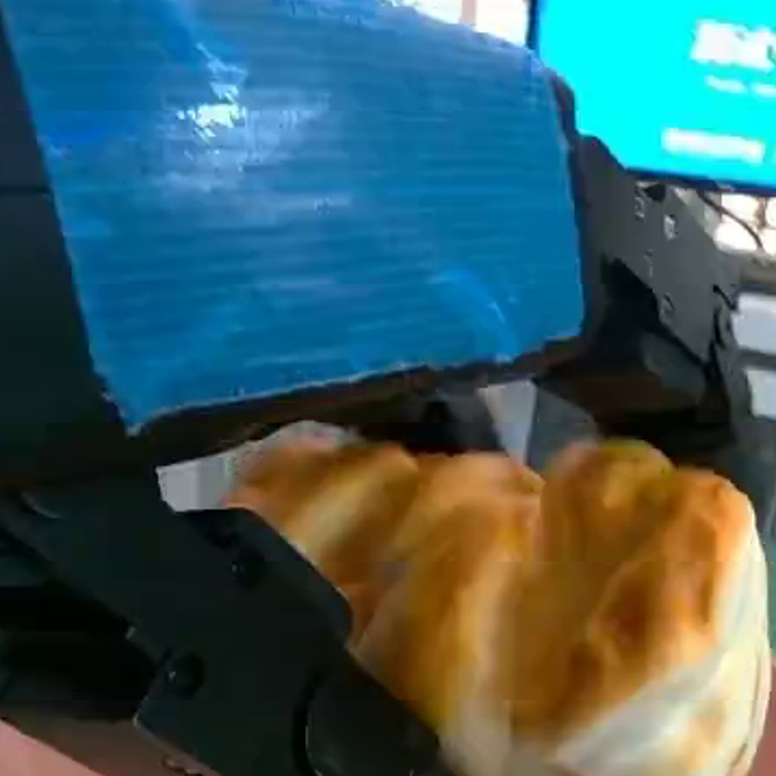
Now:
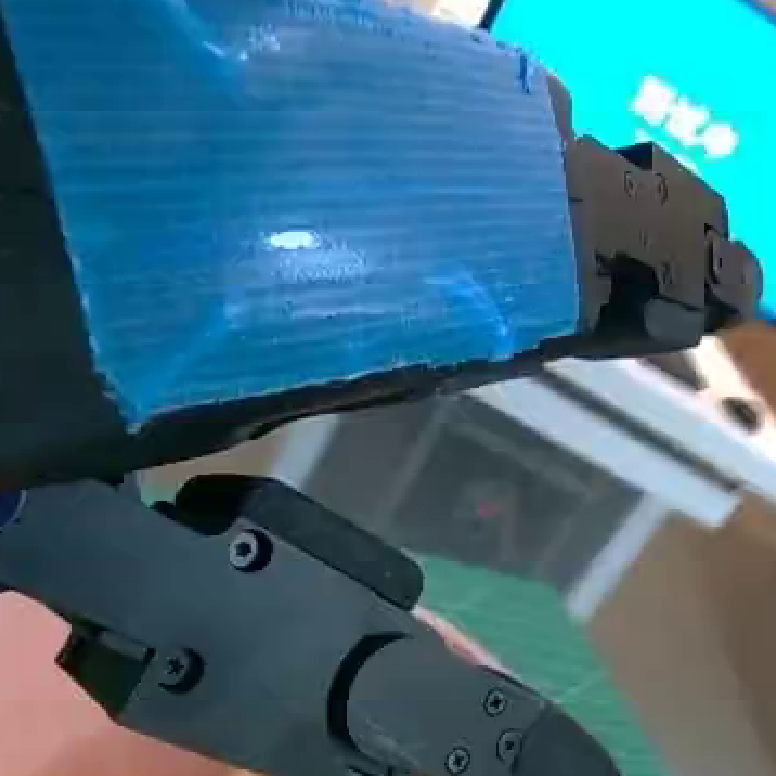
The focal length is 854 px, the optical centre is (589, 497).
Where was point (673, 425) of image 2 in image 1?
out of view
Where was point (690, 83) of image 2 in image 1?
[753, 15]
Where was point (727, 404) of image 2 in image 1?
out of view
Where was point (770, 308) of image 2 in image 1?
out of view
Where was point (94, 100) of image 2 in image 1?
on the gripper
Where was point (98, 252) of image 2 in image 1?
on the gripper
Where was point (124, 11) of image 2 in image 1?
on the gripper
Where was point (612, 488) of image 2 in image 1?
out of view
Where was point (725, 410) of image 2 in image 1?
out of view
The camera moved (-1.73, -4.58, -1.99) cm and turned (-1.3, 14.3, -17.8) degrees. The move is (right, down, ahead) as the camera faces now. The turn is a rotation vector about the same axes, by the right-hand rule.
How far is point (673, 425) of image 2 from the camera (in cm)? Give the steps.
Match in image 1: out of view, so can't triangulate
Depth by eye: about 109.4 cm
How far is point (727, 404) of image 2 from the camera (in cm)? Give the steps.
Match in image 1: out of view, so can't triangulate
Depth by eye: about 124.8 cm
